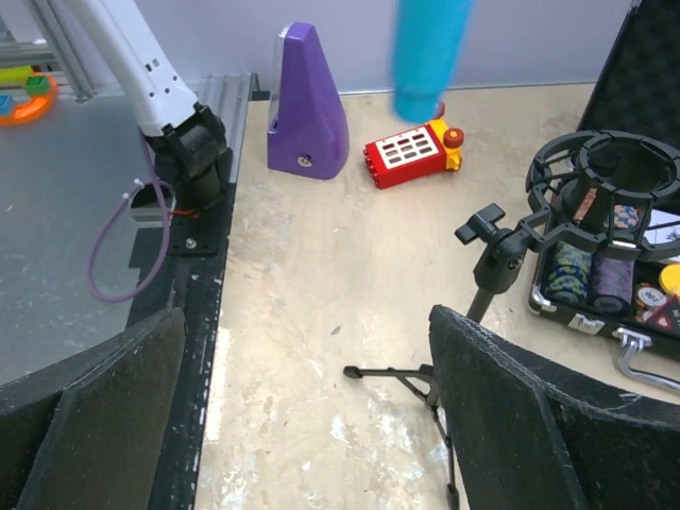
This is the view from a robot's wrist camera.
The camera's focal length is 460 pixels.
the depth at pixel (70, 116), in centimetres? 76.6 centimetres.
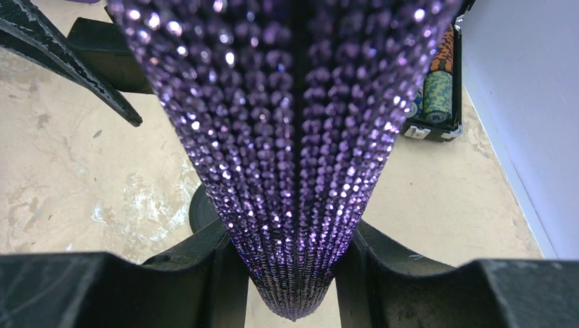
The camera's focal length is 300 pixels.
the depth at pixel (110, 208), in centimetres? 37.1 centimetres.
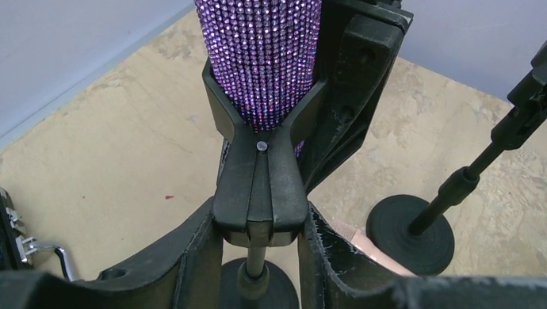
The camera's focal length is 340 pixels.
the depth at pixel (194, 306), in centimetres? 9.2 centimetres.
